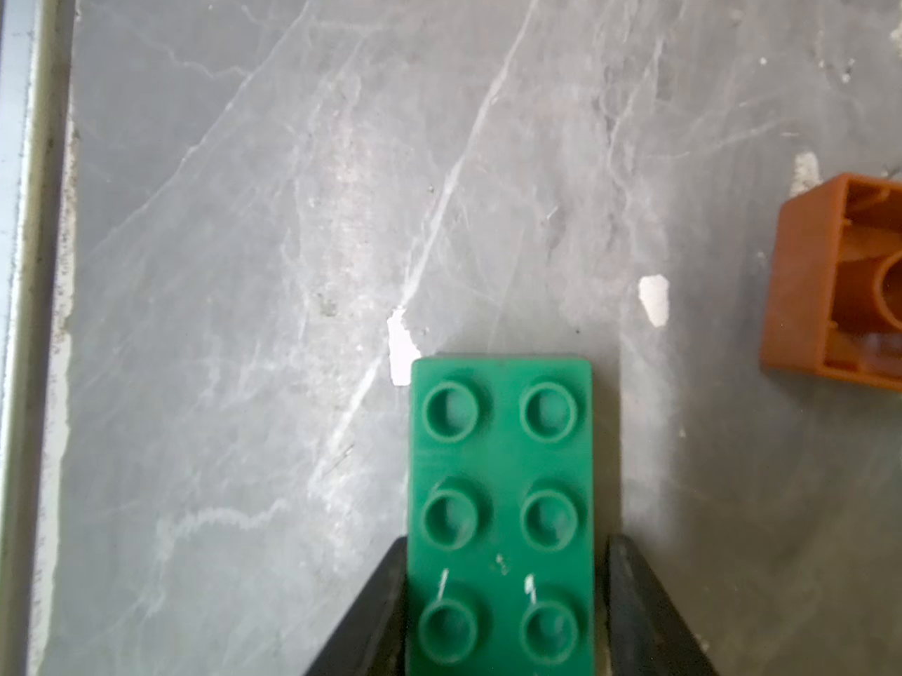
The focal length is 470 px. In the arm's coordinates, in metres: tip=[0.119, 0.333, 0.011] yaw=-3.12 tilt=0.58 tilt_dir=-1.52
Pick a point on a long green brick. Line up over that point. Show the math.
Long green brick: pixel (499, 526)
Where the gripper would land: (506, 563)
Offset right in the picture ≈ -0.001 m
Offset up in the picture ≈ 0.012 m
Picture right, in the arm's axes = (cos(yaw), sin(yaw)) = (cos(-3.12), sin(-3.12)) = (-1.000, -0.022)
Picture up, in the arm's axes = (-sin(yaw), cos(yaw)) = (0.022, -1.000)
Move = offset right · picture right + offset up · picture up = -0.001 · (-1.000, -0.022) + 0.012 · (0.022, -1.000) = (0.001, -0.012) m
New position = tip + move = (0.119, 0.333) + (0.001, -0.012) = (0.120, 0.321) m
Length of the move = √(0.001² + (-0.012)²) = 0.012 m
Lined up already (within 0.02 m)? 0.012 < 0.02, so yes
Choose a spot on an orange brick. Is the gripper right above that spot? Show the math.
Orange brick: pixel (901, 293)
Where the gripper would land: (506, 563)
Offset right in the picture ≈ 0.072 m
Offset up in the picture ≈ 0.050 m
Picture right, in the arm's axes = (cos(yaw), sin(yaw)) = (cos(-3.12), sin(-3.12)) = (-1.000, -0.022)
Picture up, in the arm's axes = (-sin(yaw), cos(yaw)) = (0.022, -1.000)
Move = offset right · picture right + offset up · picture up = 0.072 · (-1.000, -0.022) + 0.050 · (0.022, -1.000) = (-0.071, -0.052) m
New position = tip + move = (0.119, 0.333) + (-0.071, -0.052) = (0.048, 0.281) m
Length of the move = √((-0.071)² + (-0.052)²) = 0.088 m
Lined up (within 0.02 m)? 0.088 ≥ 0.02, so no
